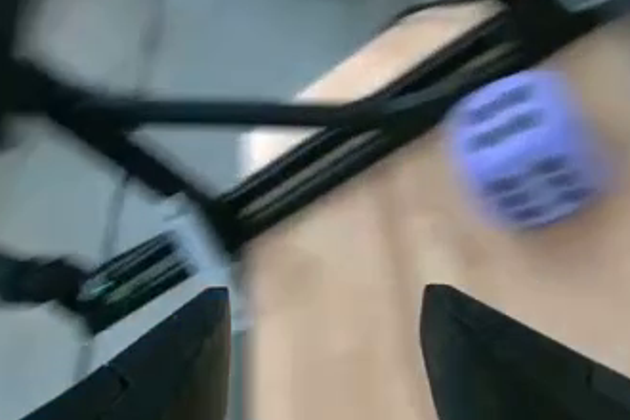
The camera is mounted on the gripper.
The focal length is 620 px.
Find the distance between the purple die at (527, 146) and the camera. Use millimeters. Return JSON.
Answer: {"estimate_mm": 392}
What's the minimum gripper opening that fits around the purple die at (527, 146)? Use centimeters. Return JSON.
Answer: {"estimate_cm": 9}
